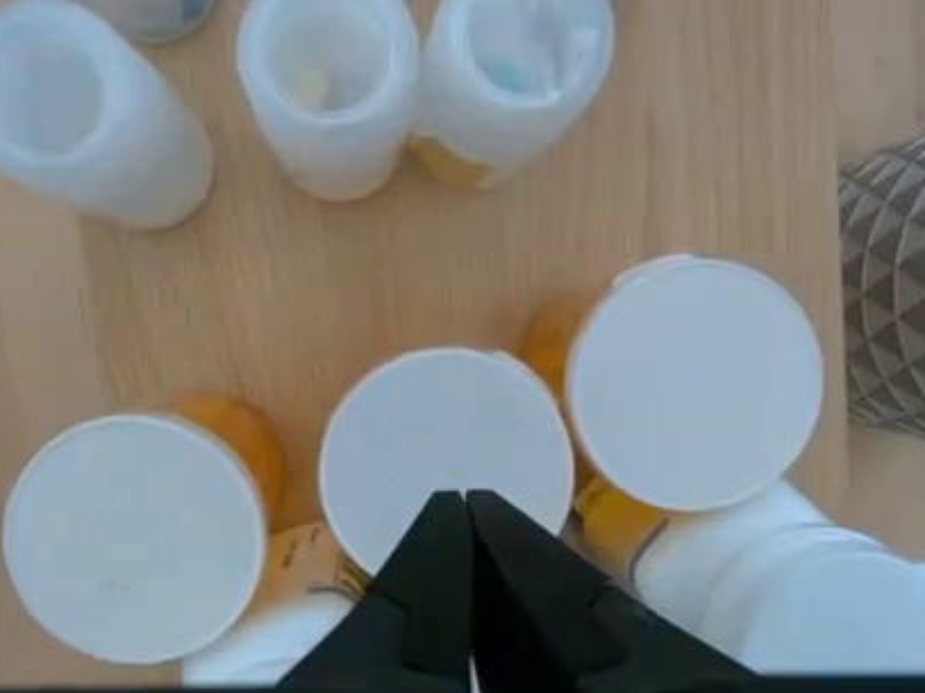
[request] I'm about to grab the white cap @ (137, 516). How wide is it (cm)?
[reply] Approximately 5 cm
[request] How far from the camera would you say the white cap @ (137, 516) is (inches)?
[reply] Approximately 5 in
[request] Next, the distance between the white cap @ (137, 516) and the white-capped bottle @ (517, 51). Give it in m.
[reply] Approximately 0.11 m
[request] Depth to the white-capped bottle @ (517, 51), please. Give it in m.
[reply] Approximately 0.13 m
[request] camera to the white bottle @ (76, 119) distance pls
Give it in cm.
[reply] Approximately 13 cm
